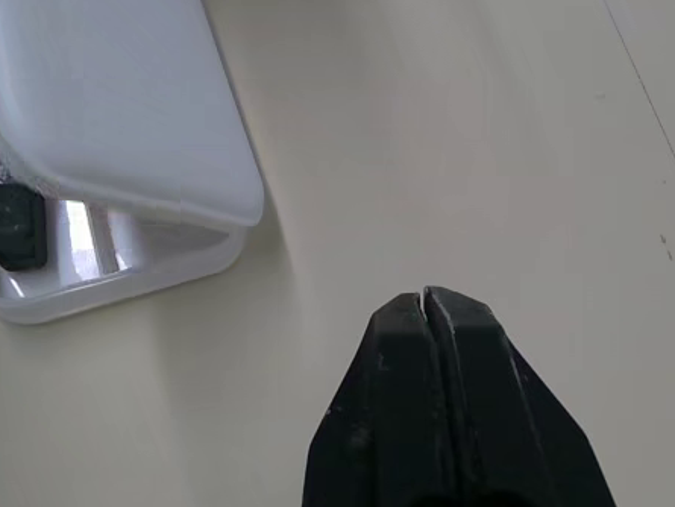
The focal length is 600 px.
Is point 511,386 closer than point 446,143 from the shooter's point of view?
Yes

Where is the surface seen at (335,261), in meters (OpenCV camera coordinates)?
(0.000, 0.003, 0.220)

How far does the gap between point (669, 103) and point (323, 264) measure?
186 millimetres

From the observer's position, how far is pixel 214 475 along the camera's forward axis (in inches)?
7.50

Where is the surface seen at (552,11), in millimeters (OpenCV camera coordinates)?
(104, -117, 282)

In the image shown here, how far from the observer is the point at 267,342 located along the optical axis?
0.21 m

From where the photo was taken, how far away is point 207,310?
208mm

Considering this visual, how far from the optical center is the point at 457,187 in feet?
0.78

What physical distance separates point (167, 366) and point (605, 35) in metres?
0.25

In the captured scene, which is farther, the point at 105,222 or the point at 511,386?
the point at 105,222

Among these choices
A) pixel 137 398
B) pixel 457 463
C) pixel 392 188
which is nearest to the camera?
pixel 457 463

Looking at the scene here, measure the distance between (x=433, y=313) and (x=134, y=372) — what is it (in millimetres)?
144

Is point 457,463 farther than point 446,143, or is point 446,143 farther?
point 446,143

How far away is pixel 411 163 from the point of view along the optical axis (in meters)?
0.24

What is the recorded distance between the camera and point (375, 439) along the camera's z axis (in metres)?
0.06

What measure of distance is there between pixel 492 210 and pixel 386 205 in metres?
0.04

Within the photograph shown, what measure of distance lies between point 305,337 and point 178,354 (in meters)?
0.04

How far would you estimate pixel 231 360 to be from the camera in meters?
0.20

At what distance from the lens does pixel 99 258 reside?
0.21 metres

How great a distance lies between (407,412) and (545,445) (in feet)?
0.05

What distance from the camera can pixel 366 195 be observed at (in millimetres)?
231

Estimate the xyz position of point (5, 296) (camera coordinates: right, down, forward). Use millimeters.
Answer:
(-110, 14, 202)

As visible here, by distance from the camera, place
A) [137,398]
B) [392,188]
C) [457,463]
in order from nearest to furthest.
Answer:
[457,463]
[137,398]
[392,188]
